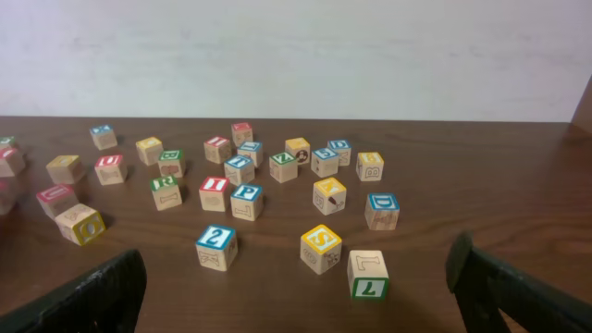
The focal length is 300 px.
How far is the red-lettered cube at (56, 198) displaced sideways from the gripper fingers? (Unit: centimeters)
left 27.2 centimetres
Estimate how far from the lens the yellow-faced cube at (329, 191) is. (Unit: centimeters)
35.2 centimetres
which way to nudge the arm for the yellow-faced cube at (329, 191), left or right
right
The green-faced cube at (366, 267) — left of the gripper or not? (Y/N)
N
How far forward must the end effector still travel before its fingertips come level with the green-faced cube at (366, 267)? (Unit: centimeters)
12.7 centimetres
Please report the distance between the lens and the red-lettered cube at (56, 198). (Unit: centimeters)
33.9 centimetres
